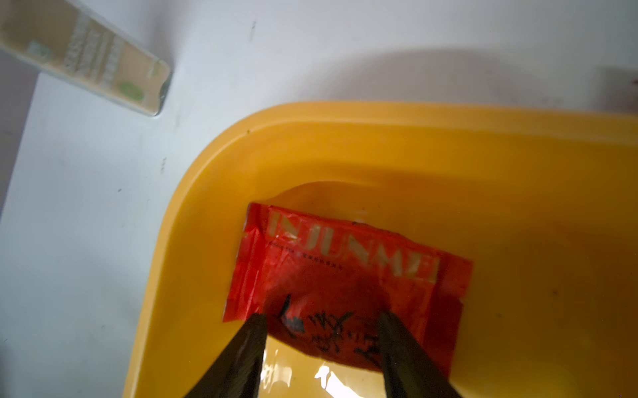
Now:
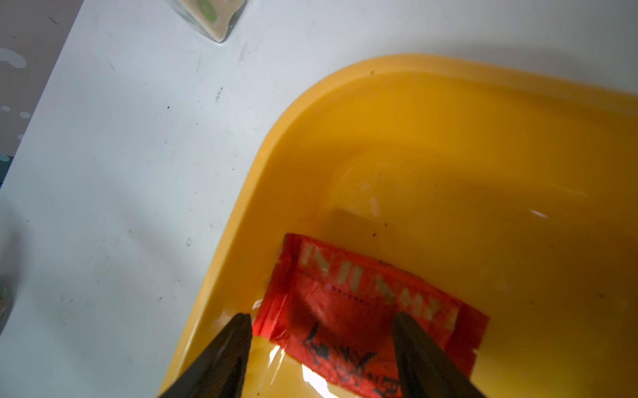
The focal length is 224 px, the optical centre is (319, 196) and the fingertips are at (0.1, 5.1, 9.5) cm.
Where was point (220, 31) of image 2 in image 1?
[152, 105]
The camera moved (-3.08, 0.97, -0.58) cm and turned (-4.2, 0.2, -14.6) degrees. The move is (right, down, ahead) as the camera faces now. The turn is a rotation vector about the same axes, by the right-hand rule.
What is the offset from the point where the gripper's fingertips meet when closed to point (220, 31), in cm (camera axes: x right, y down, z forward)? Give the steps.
Same point in image 1: (152, 105)
Lens distortion: small
With the camera's turn undone = (152, 105) rotated by (4.2, -0.2, 14.6) degrees = (176, 43)
Shift in x = 176 - 220 = -44 px
Pixels from centre = 176 - 319 = -143 px
Depth = (focal length * move right - pixels from centre * move ahead) / shift = (224 * (-3.08) - (-143) * (-0.58)) / (-44) = (-689.92 - 82.94) / (-44) = -772.86 / (-44) = 17.6 cm
Right of the camera ≈ -7.8 cm
Down from the camera ≈ -12.2 cm
Offset = (right, down, depth) - fingertips = (-7.8, -12.2, 17.6) - (0.1, 5.1, 9.5) = (-7.9, -17.3, 8.1) cm
Is that point where the fingertips would close? no
